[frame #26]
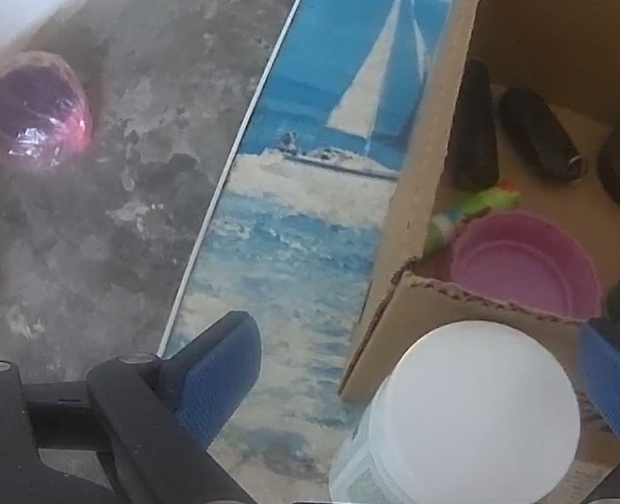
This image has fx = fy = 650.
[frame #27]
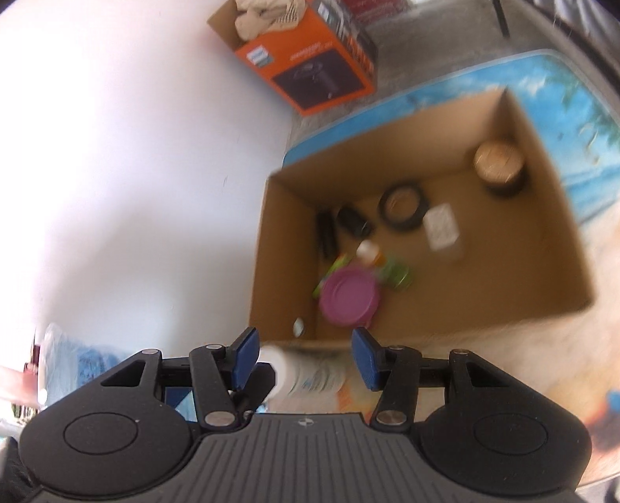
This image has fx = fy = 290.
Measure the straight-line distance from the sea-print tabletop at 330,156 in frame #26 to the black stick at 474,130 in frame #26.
7.2 centimetres.
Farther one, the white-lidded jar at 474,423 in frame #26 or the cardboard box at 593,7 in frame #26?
The cardboard box.
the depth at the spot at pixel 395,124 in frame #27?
27.0 centimetres.
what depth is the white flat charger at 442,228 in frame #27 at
26.1 centimetres.
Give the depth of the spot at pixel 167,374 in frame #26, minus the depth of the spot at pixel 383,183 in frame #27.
-25.1 centimetres.
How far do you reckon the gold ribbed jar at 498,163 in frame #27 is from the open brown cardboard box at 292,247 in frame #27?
25.9 centimetres.
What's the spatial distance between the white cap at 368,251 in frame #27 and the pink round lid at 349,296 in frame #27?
10.1 centimetres.
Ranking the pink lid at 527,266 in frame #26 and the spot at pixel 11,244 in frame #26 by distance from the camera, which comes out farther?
The spot at pixel 11,244 in frame #26.
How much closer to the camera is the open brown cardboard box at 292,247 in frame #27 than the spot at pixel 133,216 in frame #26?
45.8 centimetres.
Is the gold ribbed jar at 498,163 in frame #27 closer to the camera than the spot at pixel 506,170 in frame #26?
Yes.
